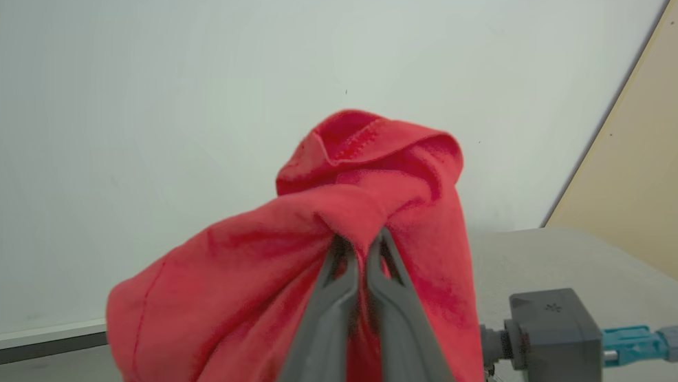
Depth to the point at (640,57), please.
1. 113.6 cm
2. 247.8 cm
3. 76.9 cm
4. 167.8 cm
1. 113.6 cm
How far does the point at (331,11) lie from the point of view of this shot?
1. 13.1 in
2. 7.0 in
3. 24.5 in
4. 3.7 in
3. 24.5 in
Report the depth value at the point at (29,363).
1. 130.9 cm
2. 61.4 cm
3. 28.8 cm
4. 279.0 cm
2. 61.4 cm
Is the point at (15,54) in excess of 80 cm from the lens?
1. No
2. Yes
1. No
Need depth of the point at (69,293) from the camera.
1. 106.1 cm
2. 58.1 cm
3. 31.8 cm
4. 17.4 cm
2. 58.1 cm
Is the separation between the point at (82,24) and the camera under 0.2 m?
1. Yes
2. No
2. No
